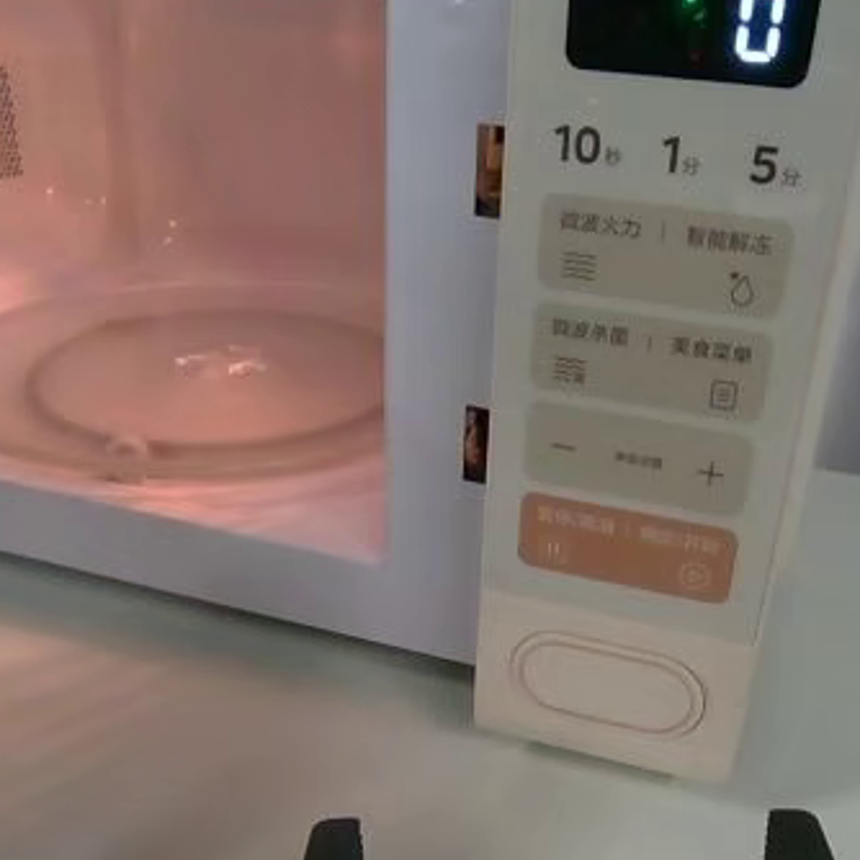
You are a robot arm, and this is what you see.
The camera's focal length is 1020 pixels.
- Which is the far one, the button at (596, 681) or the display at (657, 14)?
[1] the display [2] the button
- 2
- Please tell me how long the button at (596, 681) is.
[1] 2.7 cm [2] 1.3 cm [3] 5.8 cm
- 3
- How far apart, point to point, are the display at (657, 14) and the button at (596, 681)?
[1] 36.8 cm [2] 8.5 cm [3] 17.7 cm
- 3
